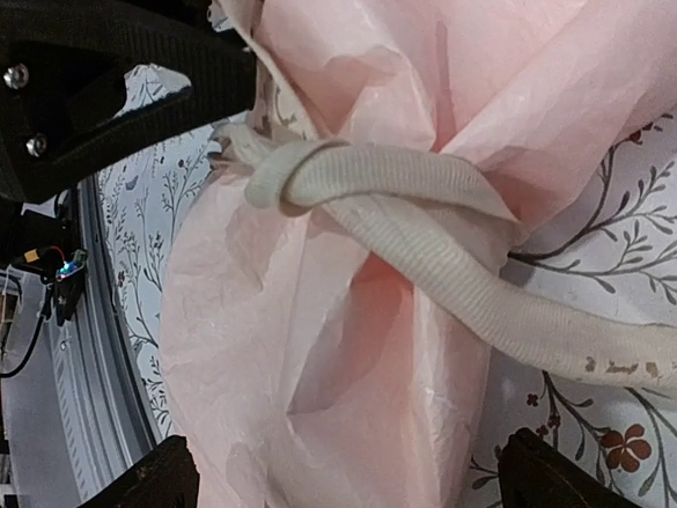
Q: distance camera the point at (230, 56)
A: The depth is 8.2 cm.
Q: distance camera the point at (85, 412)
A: The depth is 27.6 cm.
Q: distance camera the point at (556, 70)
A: The depth is 6.8 cm.
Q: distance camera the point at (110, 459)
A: The depth is 23.5 cm.
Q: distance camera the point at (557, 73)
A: The depth is 6.8 cm.
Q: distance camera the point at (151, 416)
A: The depth is 21.4 cm.
